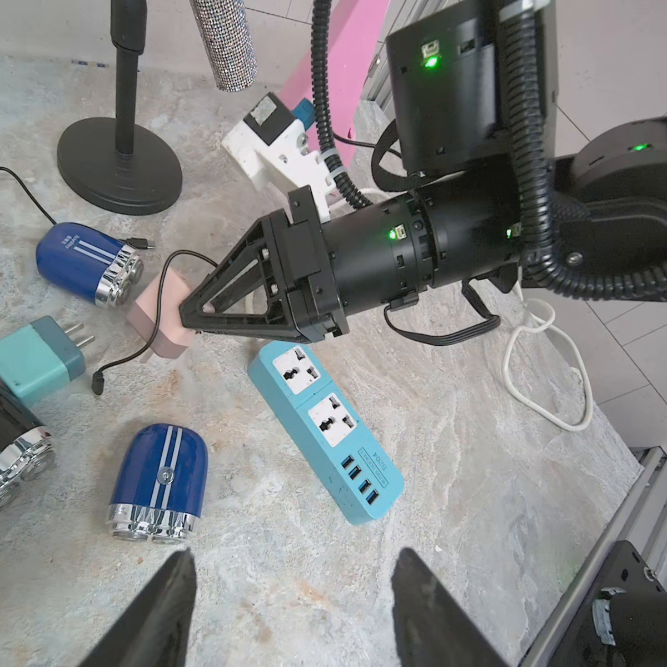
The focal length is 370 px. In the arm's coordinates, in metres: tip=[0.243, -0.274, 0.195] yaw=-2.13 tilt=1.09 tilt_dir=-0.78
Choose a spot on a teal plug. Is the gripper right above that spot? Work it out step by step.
Teal plug: at (30, 362)
Spot straight below the gripper: (181, 592)
Offset right in the picture ~ -0.118 m
Offset up in the picture ~ 0.116 m
Picture right, in the arm's axes = (cos(yaw), sin(yaw)) = (cos(-2.13), sin(-2.13)) = (-0.531, -0.848)
Picture up, in the arm's axes = (-sin(yaw), cos(yaw)) = (0.848, -0.531)
Move = offset right * picture right + offset up * picture up = -0.118 * (-0.531, -0.848) + 0.116 * (0.848, -0.531) = (0.161, 0.038) m
Target = tip + move = (0.243, -0.274) + (0.161, 0.038) = (0.404, -0.236) m
Distance to move = sqrt(0.161**2 + 0.038**2) = 0.165 m
Lined up (within 0.02 m)? 0.165 >= 0.02, so no
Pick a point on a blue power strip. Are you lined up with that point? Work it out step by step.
Blue power strip: at (326, 427)
Spot straight below the gripper: (181, 592)
Offset right in the picture ~ 0.095 m
Offset up in the picture ~ 0.108 m
Picture right, in the arm's axes = (cos(yaw), sin(yaw)) = (cos(-2.13), sin(-2.13)) = (-0.531, -0.848)
Picture up, in the arm's axes = (-sin(yaw), cos(yaw)) = (0.848, -0.531)
Move = offset right * picture right + offset up * picture up = 0.095 * (-0.531, -0.848) + 0.108 * (0.848, -0.531) = (0.041, -0.138) m
Target = tip + move = (0.243, -0.274) + (0.041, -0.138) = (0.284, -0.412) m
Distance to move = sqrt(0.041**2 + (-0.138)**2) = 0.144 m
Lined up (within 0.02 m)? 0.144 >= 0.02, so no
